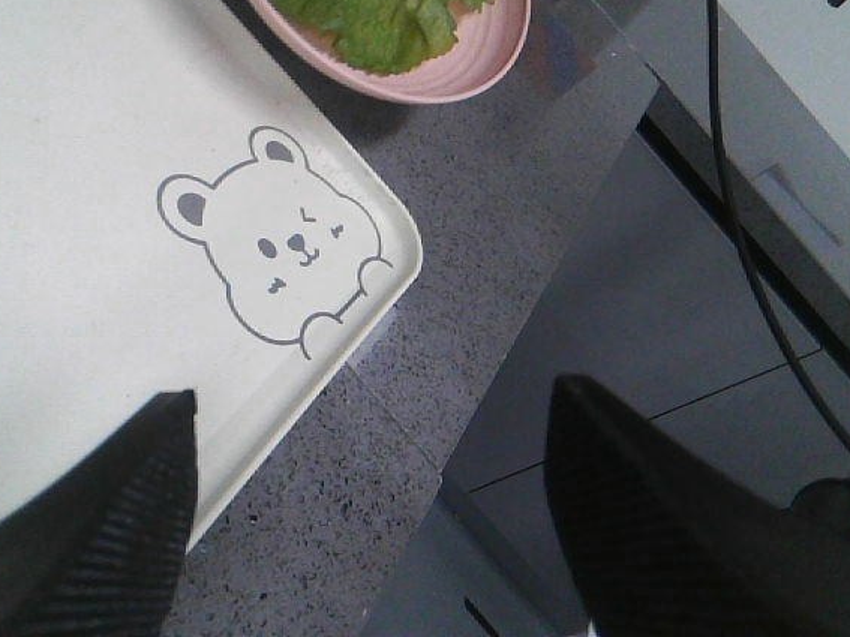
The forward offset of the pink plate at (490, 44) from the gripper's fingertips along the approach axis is thirty-eight centimetres.
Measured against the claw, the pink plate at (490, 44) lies right.
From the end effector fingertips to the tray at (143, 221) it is twenty-one centimetres.
